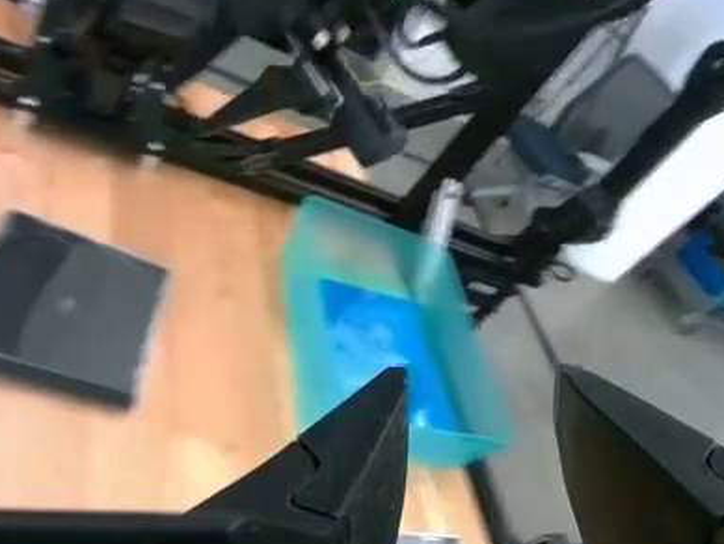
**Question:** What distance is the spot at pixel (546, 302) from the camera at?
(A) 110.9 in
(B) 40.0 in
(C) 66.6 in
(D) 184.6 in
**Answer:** A

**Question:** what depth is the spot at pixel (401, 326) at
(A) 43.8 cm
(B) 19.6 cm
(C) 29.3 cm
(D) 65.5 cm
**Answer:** D

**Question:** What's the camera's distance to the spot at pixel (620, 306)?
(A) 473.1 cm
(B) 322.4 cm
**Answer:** B

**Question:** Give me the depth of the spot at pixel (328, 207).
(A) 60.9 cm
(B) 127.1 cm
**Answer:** A

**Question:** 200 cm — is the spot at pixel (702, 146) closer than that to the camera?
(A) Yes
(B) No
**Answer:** B

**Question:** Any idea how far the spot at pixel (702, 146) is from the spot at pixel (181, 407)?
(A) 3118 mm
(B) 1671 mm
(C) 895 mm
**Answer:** A

